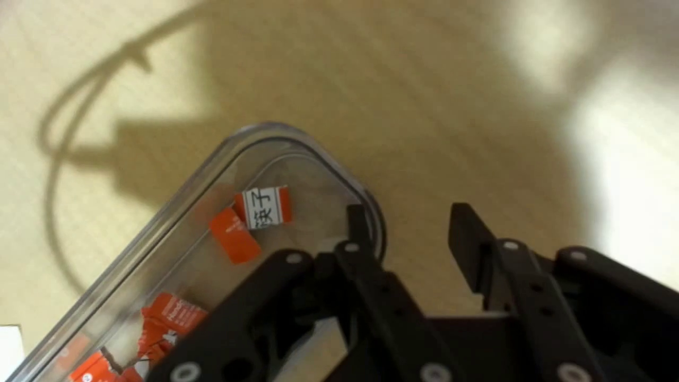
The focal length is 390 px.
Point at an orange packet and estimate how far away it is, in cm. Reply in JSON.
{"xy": [241, 247], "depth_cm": 19.8}
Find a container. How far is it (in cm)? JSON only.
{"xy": [173, 260], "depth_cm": 21.0}
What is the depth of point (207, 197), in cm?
20.7
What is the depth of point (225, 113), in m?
0.21
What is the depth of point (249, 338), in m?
0.09
